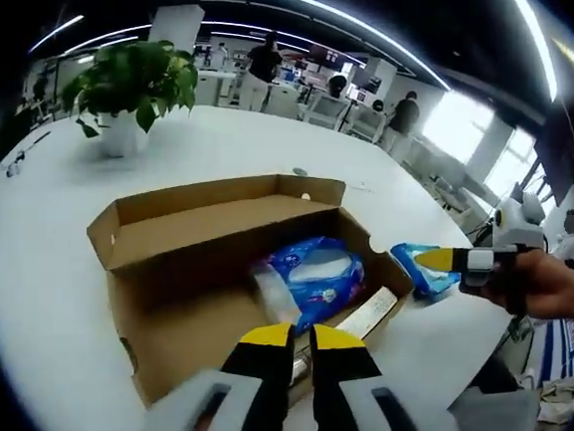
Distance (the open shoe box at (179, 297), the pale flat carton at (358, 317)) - 198 millimeters.
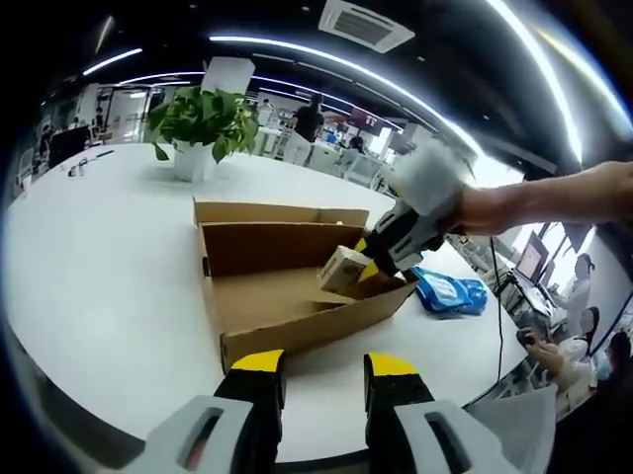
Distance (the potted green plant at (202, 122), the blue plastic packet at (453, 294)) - 734 millimeters.
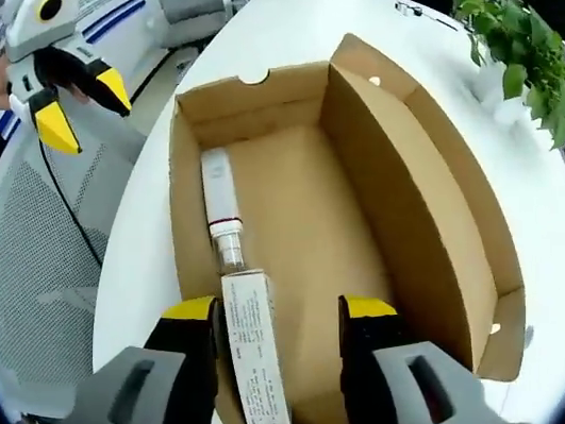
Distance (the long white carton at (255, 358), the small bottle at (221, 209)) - 123 millimeters.
